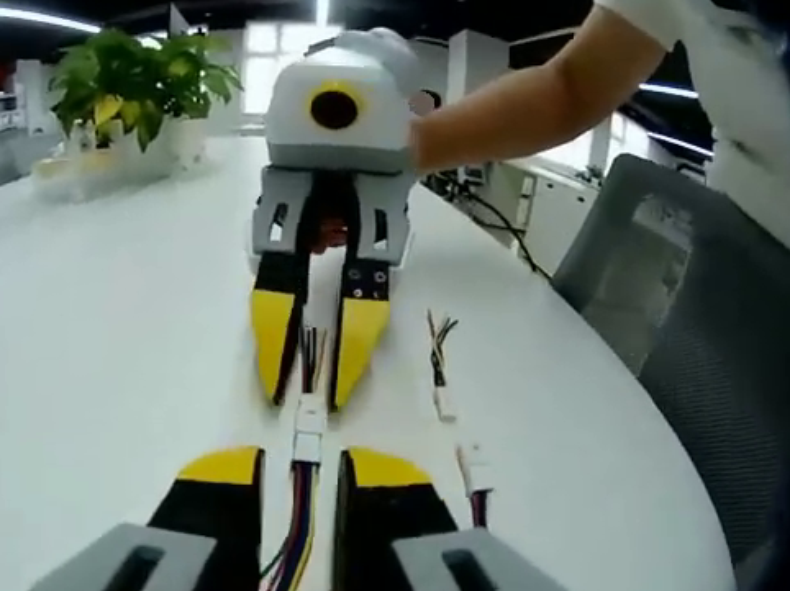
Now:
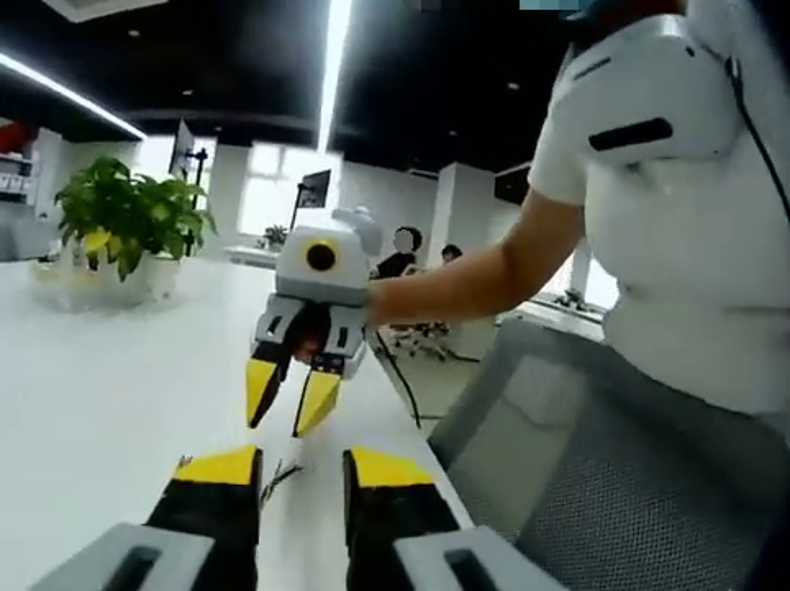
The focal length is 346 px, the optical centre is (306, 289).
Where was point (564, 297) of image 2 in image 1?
[585, 172]
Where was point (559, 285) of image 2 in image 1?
[579, 161]
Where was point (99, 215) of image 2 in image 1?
[105, 84]
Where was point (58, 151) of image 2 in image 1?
[40, 76]
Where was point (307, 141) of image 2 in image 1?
[305, 15]
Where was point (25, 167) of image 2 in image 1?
[9, 102]
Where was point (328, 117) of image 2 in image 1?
out of view
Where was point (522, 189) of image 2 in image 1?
[537, 59]
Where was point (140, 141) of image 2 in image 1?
hidden
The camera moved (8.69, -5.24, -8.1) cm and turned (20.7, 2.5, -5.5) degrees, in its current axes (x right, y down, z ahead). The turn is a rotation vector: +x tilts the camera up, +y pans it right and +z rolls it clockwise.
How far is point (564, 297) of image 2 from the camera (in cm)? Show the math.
Same point in image 1: (585, 172)
Lens distortion: too large to triangulate
Estimated depth ≈ 442.5 cm
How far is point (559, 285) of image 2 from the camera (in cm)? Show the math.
Same point in image 1: (579, 161)
Lens distortion: too large to triangulate
Estimated depth ≈ 467.2 cm
